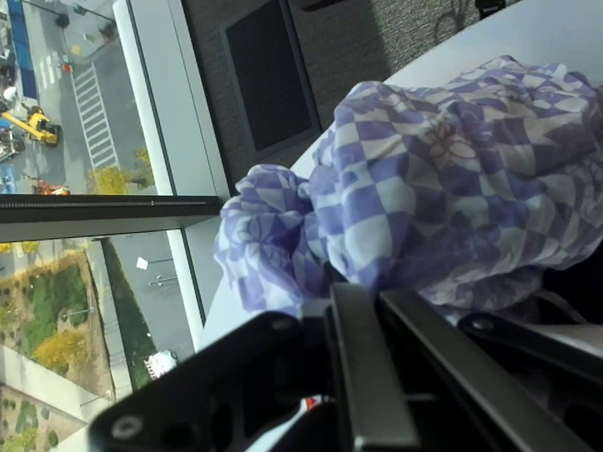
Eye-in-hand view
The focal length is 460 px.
The surface at column 199, row 358 lies at roughly 100 millimeters from the camera.
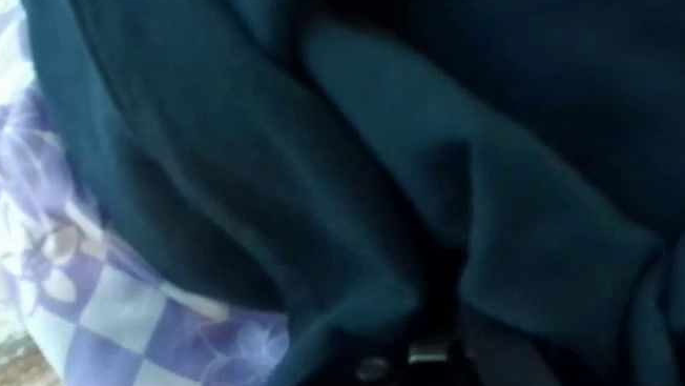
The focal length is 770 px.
The teal cloth at column 557, row 100 lies at roughly 115 millimeters from the camera.
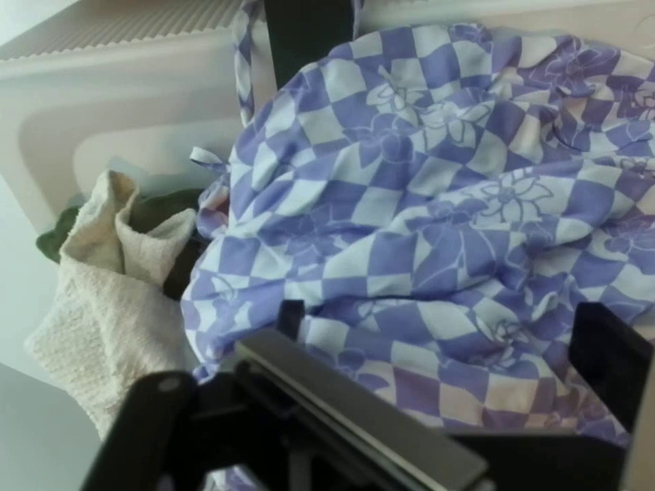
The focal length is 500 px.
The surface at column 467, row 236 lies at roughly 162 millimeters from the camera.
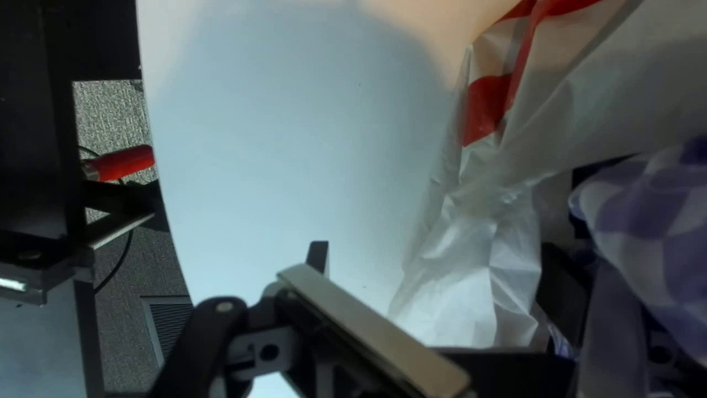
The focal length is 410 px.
The red-handled clamp at column 122, row 162 lies at roughly 335 millimeters from the camera.
